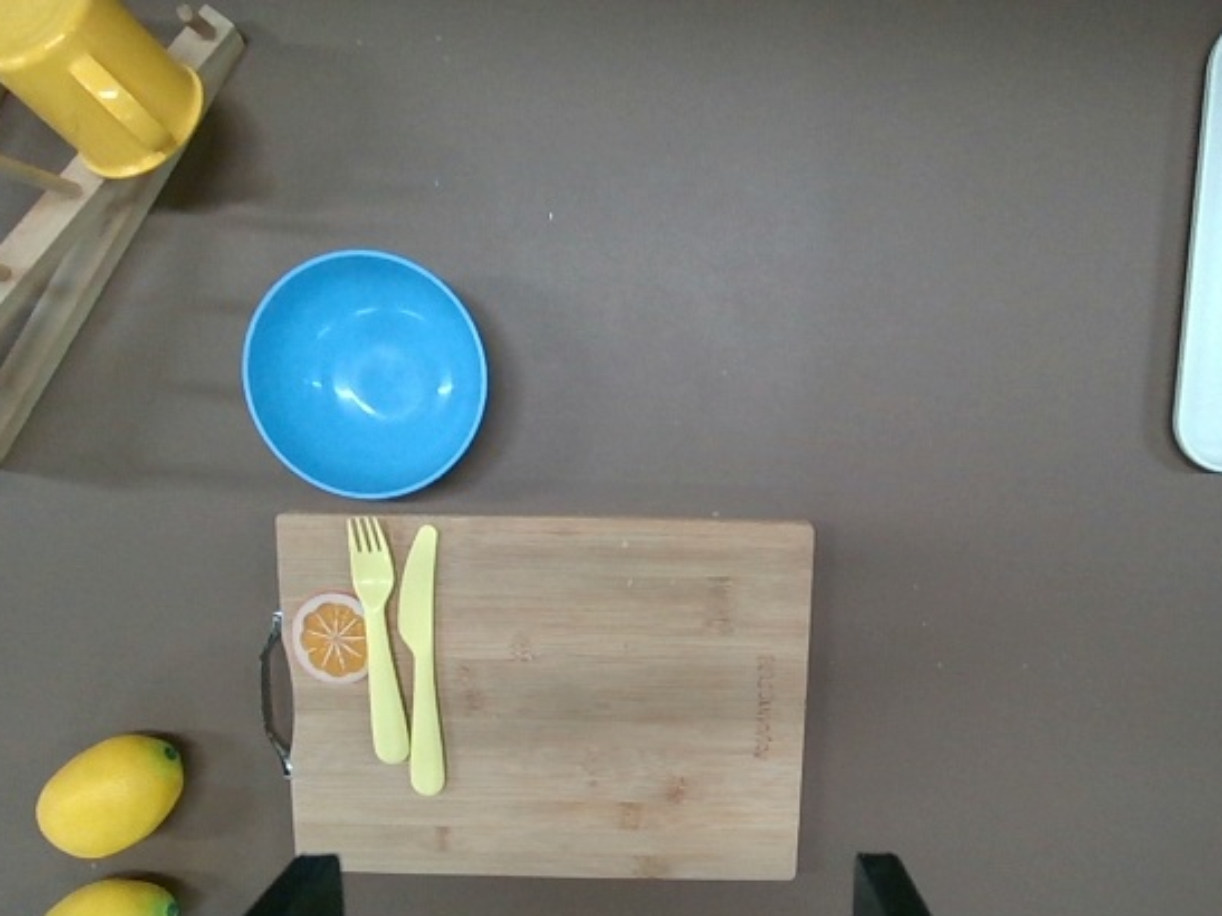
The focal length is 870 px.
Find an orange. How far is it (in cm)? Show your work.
Position in the image: (327, 631)
Edges: (328, 593), (328, 682)
Apparent size = 682 − 593 = 89 px
Physical size ≈ 5.7 cm
Depth = focal length × physical size / apparent size = 870 × 5.7 / 89 = 55.7 cm
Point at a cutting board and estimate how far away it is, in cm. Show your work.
Position in the image: (619, 664)
Edges: (293, 691), (802, 702)
Apparent size = √((802 − 293)² + (702 − 691)²) = 509 px
Physical size ≈ 32.0 cm
Depth = focal length × physical size / apparent size = 870 × 32.0 / 509 = 54.7 cm
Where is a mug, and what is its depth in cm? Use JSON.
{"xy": [79, 61], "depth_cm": 39.6}
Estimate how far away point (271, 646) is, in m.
0.549
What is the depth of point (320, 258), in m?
0.464
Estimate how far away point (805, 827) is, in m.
0.572
